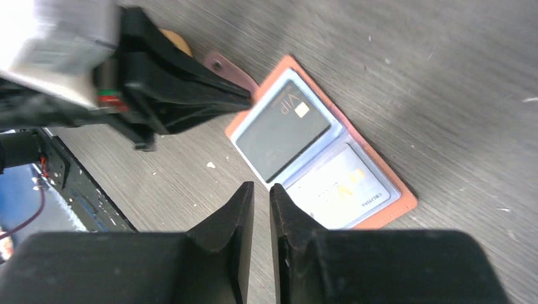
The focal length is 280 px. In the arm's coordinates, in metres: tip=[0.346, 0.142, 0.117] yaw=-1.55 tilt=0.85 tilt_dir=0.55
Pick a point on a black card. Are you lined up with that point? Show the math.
Black card: pixel (290, 123)
Spot straight below the gripper: (318, 160)
Offset right in the image ≈ -0.025 m
Offset up in the image ≈ 0.031 m
Image right, in the arm's axes = (cos(yaw), sin(yaw)) = (cos(-1.55), sin(-1.55)) = (0.021, -1.000)
Image up, in the arm's axes = (-sin(yaw), cos(yaw)) = (1.000, 0.021)
Move = offset right * image right + offset up * image up = -0.025 * (0.021, -1.000) + 0.031 * (1.000, 0.021) = (0.030, 0.026) m
New position = tip + move = (0.346, 0.142) + (0.030, 0.026) = (0.376, 0.168) m
Length of the move = sqrt(0.030^2 + 0.026^2) = 0.040 m
Lined up (within 0.02 m)? 0.040 >= 0.02, so no
